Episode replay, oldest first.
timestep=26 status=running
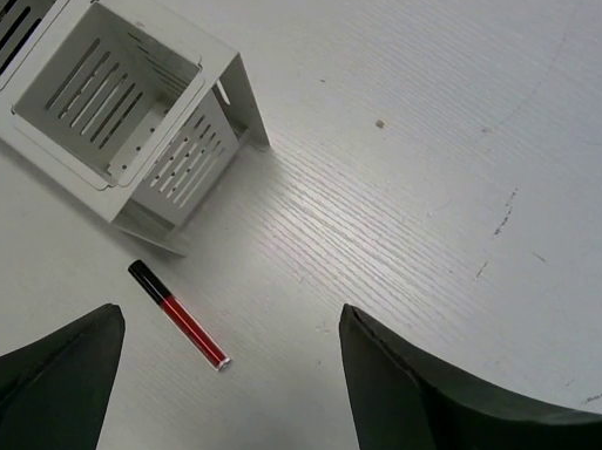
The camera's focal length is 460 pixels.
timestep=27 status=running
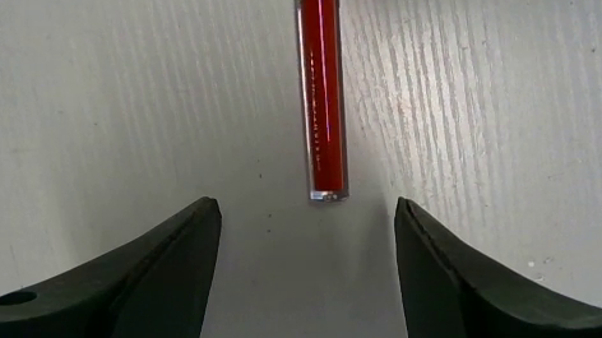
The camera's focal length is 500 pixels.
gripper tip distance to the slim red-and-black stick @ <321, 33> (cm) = 5.7
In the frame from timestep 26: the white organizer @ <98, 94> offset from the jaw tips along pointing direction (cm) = 18.4
